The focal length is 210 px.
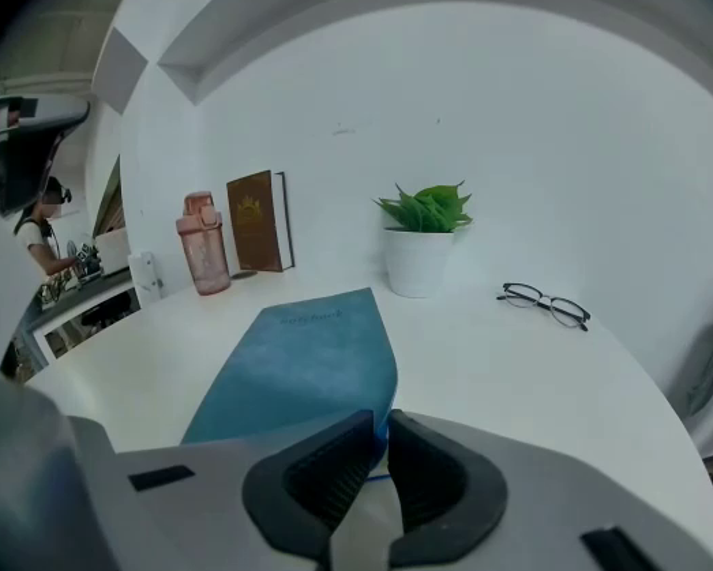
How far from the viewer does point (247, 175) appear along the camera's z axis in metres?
0.481

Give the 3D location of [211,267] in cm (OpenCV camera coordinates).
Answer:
(-26.7, -3.7, 34.9)

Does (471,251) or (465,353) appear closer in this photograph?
(465,353)

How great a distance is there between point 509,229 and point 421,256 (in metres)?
0.172

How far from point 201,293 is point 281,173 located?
29.7 cm

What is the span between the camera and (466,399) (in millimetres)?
130

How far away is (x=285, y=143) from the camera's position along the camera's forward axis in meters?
0.409

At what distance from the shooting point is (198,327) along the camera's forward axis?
25.6cm

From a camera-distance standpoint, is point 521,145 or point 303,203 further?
point 303,203

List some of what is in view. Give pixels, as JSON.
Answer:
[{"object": "notebook", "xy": [307, 368]}]

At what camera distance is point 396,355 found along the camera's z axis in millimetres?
187

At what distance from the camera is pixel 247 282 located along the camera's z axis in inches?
16.26

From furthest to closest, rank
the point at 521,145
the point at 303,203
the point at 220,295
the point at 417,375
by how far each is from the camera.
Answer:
the point at 303,203 > the point at 220,295 > the point at 521,145 > the point at 417,375

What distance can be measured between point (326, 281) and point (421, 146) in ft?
0.955

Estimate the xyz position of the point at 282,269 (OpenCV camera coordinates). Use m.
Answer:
(-0.168, -0.039, 0.466)

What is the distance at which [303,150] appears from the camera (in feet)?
1.304

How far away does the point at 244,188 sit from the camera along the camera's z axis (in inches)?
16.85

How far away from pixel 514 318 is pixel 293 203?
471 millimetres
